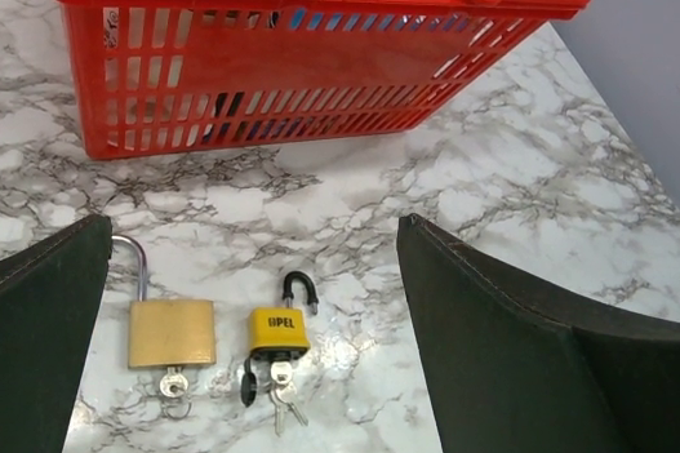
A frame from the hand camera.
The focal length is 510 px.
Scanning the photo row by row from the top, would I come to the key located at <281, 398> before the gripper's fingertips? no
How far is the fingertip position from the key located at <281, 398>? 307 millimetres
